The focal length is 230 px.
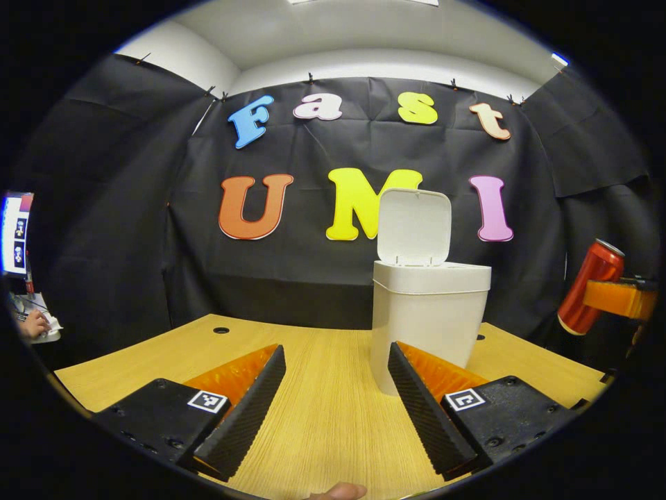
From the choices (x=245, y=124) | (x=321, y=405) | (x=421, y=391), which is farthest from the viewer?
(x=245, y=124)

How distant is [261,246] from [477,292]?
0.669 meters

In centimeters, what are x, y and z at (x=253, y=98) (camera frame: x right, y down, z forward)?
(-40.7, -86.8, 81.9)

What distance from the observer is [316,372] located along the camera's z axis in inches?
15.69

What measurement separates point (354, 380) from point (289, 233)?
0.558 m

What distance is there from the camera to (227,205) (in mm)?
771

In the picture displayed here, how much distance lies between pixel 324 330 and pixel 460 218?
2.095 feet

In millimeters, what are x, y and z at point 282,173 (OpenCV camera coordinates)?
(-195, -328, 784)

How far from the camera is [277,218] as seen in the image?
2.507ft

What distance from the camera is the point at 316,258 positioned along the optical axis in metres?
0.732

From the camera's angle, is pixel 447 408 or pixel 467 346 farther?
pixel 467 346

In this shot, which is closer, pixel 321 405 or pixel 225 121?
pixel 321 405

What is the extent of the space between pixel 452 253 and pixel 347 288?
386 mm

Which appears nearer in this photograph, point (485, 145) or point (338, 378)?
point (338, 378)

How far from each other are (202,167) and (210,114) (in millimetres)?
392

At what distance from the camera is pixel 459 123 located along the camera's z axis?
71.6 cm

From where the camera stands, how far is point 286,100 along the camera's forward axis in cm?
81.9

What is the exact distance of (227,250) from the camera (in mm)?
751

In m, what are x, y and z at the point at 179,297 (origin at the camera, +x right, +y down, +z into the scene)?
(-0.636, 0.215, 0.736)

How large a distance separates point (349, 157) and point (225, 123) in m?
0.653

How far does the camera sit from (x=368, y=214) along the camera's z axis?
2.407 ft

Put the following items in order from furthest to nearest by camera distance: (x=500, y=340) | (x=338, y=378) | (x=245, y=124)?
1. (x=245, y=124)
2. (x=500, y=340)
3. (x=338, y=378)

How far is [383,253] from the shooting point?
0.474m
